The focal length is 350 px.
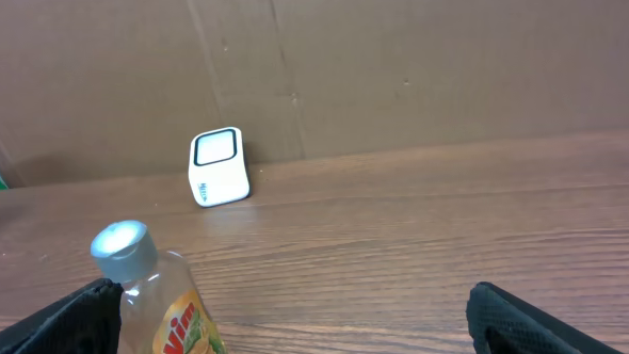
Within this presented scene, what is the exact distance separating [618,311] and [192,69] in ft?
2.12

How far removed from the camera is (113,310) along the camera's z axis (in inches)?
3.57

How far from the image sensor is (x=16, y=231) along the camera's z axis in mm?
601

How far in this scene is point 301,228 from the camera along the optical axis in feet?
1.48

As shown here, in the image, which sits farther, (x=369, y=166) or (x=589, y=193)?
(x=369, y=166)

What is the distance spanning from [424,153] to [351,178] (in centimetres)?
13.6

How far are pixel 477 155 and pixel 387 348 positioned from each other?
0.37 meters

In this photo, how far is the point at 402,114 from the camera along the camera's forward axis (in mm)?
589

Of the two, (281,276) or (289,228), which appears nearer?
(281,276)

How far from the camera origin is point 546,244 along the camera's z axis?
1.151ft

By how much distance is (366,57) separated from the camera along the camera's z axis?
1.817 ft

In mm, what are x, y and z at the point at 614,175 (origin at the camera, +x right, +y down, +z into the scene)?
(368, -2, 433)

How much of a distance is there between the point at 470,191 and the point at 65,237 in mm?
624

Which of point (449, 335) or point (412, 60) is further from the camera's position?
point (412, 60)

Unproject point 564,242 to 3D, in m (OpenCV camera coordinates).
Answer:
(0.247, 0.065, 0.348)

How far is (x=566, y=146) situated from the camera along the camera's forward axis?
1.702 ft

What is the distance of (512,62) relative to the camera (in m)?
0.52

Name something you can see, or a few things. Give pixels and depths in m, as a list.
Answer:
- cardboard wall (392, 67): 0.555 m
